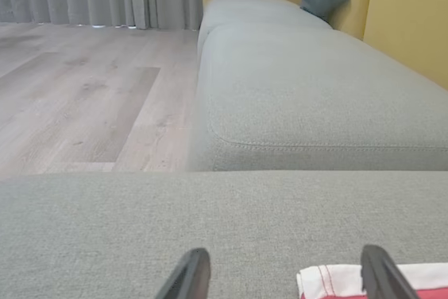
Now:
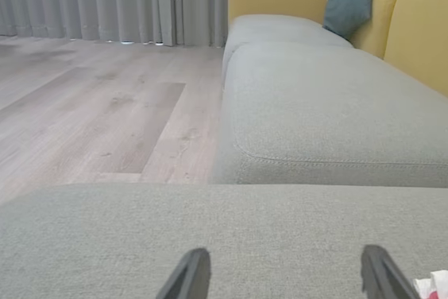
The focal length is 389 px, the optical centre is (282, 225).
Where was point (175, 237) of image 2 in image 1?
[142, 230]
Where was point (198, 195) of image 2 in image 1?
[169, 184]
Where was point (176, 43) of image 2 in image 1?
[150, 26]
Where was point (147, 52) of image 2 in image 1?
[119, 36]
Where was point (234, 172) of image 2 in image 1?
[210, 158]
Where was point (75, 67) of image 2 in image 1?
[43, 53]
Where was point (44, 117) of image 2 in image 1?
[12, 105]
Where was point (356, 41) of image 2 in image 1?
[334, 22]
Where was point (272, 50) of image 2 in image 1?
[248, 31]
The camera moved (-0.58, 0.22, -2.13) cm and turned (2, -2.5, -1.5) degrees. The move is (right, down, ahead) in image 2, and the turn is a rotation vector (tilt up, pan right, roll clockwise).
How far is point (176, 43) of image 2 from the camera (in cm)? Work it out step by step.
In image 1: (150, 26)
Lens distortion: small
Without the rotation = (150, 26) rotated by (-2, 2.5, 1.5) degrees = (176, 42)
Shift in y = 42 − 43 = -1 px, too small to triangulate
Estimated depth ≈ 338.9 cm
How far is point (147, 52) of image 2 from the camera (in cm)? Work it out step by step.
In image 1: (119, 36)
Lens distortion: small
Without the rotation = (119, 36) rotated by (-2, 2.5, 1.5) degrees = (146, 52)
Shift in x = 146 − 147 = -1 px, too small to triangulate
Estimated depth ≈ 298.3 cm
